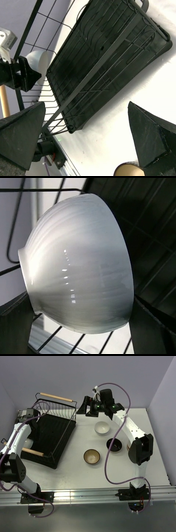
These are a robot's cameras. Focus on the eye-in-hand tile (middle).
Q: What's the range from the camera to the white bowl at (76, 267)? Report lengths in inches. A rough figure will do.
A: 4 inches
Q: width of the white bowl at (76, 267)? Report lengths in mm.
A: 71 millimeters
